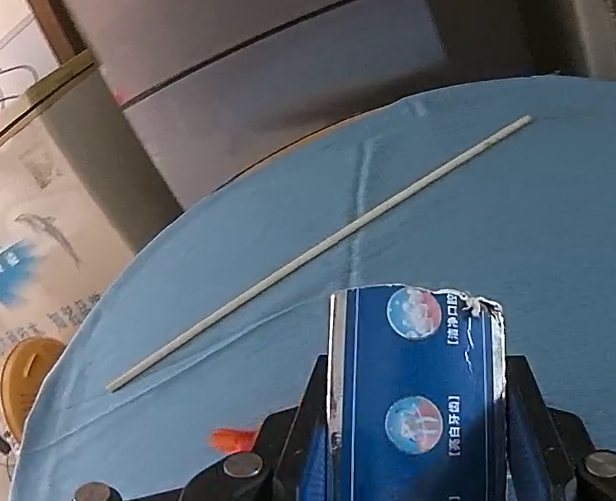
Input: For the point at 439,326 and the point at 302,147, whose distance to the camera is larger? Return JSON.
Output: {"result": "point at 302,147"}
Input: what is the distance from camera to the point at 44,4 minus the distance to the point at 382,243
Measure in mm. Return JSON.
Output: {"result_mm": 913}
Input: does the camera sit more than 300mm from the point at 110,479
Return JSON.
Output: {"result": true}
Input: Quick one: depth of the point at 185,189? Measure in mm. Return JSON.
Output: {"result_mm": 976}
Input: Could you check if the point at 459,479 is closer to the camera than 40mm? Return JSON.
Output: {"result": false}
